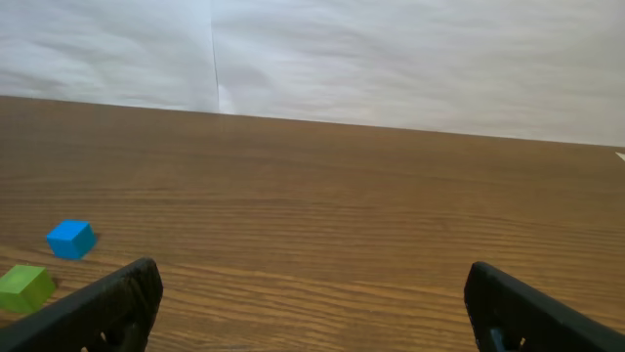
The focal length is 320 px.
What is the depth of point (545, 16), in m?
0.499
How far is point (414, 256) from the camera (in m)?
0.341
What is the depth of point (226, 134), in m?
0.566
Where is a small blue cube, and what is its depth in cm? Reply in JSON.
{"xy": [70, 238], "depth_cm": 30.6}
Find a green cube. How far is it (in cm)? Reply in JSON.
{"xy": [26, 285], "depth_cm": 25.5}
